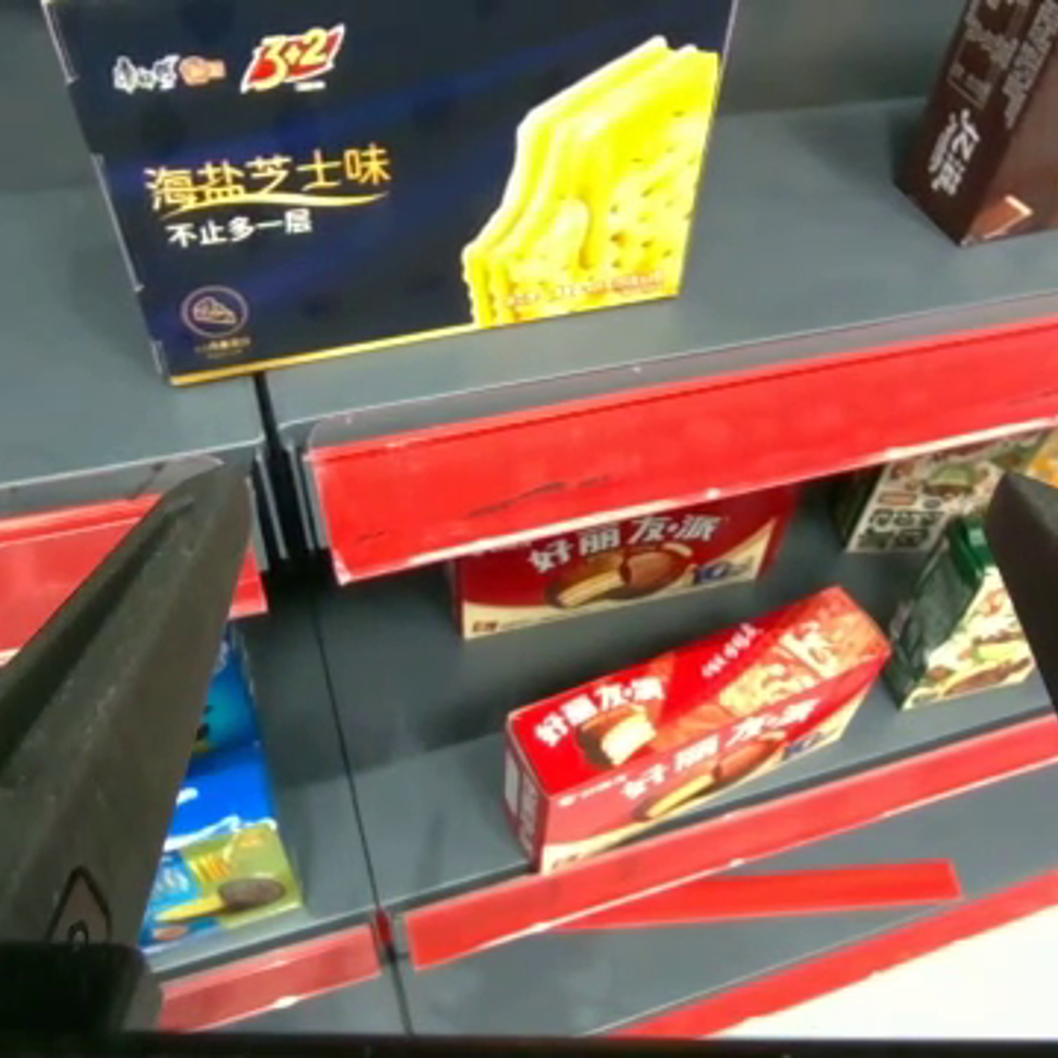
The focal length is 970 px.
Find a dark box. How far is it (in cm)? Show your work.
Location: (401, 177)
Edges: (104, 192), (697, 192)
Span in pixels = 697 − 104 = 593 px
Physical span ≈ 16.5 cm
Depth = focal length × physical span / span in pixels = 970 × 16.5 / 593 = 27.0 cm
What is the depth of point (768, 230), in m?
0.351
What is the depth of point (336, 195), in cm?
26.1
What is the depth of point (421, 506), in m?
0.303
